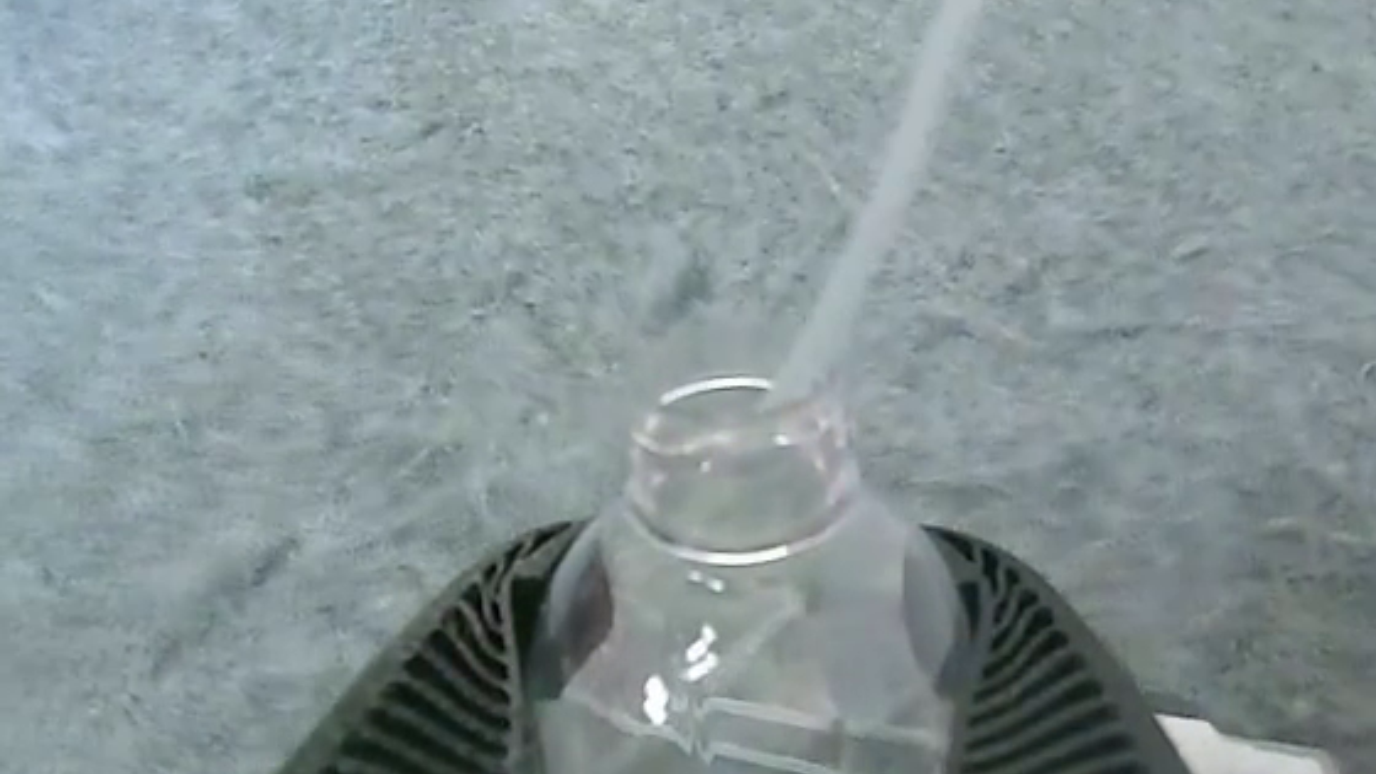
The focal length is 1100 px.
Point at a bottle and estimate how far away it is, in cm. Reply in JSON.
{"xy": [745, 645], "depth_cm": 12.4}
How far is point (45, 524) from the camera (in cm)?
25.0
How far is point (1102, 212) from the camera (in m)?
0.33
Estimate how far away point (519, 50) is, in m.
0.34
